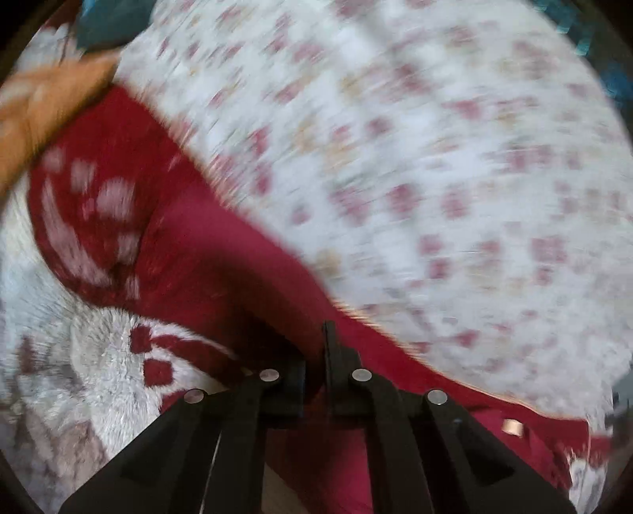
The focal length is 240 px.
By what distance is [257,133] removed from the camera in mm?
181

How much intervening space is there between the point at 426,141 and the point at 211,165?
19.0 centimetres

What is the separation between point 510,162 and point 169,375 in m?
0.349

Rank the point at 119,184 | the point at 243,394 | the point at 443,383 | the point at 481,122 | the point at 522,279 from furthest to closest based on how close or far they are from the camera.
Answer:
the point at 443,383, the point at 522,279, the point at 481,122, the point at 119,184, the point at 243,394

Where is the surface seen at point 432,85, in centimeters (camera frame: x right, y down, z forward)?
(11.2, -17.4, 16.8)

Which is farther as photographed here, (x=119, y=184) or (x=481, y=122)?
(x=481, y=122)

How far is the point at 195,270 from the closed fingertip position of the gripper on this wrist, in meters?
0.089

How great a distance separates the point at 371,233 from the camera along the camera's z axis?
0.645 feet

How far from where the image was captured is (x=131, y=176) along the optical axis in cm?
11.2

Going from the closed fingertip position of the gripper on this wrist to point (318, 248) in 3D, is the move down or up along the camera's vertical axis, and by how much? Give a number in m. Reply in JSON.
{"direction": "up", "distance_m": 0.049}

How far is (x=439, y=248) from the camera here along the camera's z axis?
19.3cm

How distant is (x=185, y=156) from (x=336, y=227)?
0.440 feet

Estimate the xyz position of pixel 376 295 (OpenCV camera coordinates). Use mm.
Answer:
(55, 28, 217)

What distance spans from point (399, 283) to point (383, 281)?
1.5 cm

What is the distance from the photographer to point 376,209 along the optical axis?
190 mm

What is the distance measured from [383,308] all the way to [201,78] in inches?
11.73

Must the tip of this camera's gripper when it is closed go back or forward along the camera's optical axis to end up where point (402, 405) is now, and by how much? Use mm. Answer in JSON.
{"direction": "back", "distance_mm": 67}

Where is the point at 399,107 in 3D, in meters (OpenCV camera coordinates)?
(0.074, -0.141, 0.175)

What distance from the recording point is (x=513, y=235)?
0.615 feet

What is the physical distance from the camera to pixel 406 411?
0.211 feet

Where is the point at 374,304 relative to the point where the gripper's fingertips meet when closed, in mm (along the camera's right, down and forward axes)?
(55, 2, 91)

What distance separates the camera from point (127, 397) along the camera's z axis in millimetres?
100

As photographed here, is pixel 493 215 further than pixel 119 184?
Yes

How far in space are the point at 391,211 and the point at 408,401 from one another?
154 millimetres

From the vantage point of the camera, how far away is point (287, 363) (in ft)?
0.297

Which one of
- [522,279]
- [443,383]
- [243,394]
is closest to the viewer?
[243,394]
